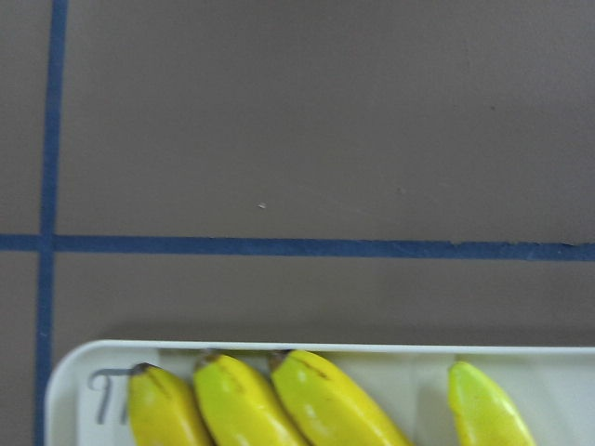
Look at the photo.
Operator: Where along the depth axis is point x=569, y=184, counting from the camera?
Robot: 238mm
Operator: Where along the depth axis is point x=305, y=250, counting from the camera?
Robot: 244mm
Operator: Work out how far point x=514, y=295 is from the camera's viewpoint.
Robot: 235mm
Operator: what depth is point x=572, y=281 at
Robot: 234mm
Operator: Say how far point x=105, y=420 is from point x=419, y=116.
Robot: 245mm
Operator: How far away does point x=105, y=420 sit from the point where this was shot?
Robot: 239mm
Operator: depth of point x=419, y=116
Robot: 247mm
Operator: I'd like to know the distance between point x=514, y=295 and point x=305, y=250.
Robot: 116mm
